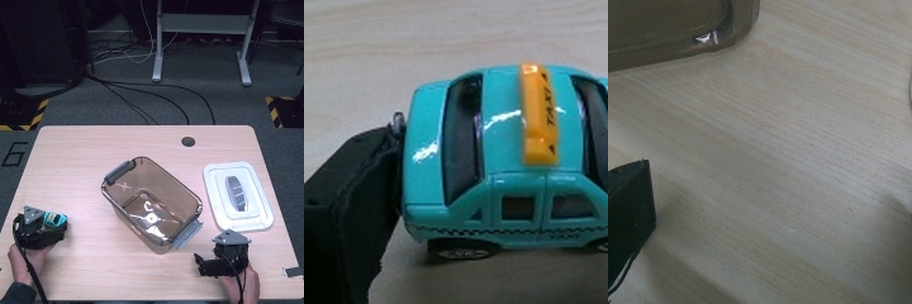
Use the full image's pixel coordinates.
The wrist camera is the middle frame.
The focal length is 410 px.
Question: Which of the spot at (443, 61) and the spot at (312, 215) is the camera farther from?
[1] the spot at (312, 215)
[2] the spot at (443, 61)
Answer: [2]

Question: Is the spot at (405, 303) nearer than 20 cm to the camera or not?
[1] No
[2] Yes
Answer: [2]

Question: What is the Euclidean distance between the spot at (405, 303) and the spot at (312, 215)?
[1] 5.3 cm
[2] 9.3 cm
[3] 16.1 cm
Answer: [1]

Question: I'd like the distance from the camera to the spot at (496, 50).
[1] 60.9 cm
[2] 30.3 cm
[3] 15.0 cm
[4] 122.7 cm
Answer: [3]

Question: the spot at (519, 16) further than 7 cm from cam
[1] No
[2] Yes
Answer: [2]

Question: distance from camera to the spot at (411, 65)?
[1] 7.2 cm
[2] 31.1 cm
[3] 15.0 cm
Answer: [3]

